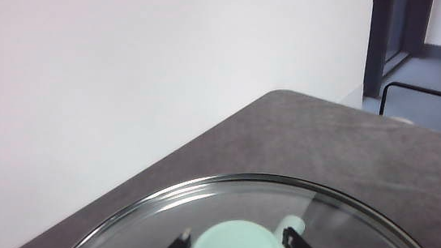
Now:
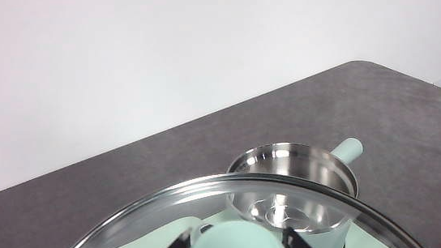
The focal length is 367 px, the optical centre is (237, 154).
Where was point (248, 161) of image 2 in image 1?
out of view
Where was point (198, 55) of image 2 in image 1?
[99, 120]
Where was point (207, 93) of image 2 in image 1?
[118, 159]
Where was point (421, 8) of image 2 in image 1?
[328, 28]
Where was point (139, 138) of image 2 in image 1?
[40, 230]
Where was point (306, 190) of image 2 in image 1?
moved
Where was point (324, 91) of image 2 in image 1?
[250, 132]
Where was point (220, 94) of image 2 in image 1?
[135, 156]
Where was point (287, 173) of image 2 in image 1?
out of view
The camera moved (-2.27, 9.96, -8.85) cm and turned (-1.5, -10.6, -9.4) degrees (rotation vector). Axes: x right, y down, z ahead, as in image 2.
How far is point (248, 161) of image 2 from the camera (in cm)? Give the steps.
Same point in image 1: out of view, so can't triangulate
Depth ≈ 47.2 cm
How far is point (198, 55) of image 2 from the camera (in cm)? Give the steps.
Same point in image 1: (99, 120)
Lens distortion: small
Corrected for the turn = (99, 120) rotated by (1.5, 10.6, 9.4) degrees = (179, 96)
Disparity in y = 96 - 55 = 41 px
Pixels from centre = 96 - 154 = -58 px
Depth = (focal length * move down - pixels from centre * move ahead) / disparity = (367 * 9.96 - (-58) * (-8.85)) / 41 = (3655.32 - 513.3) / 41 = 3142.02 / 41 = 76.6 cm
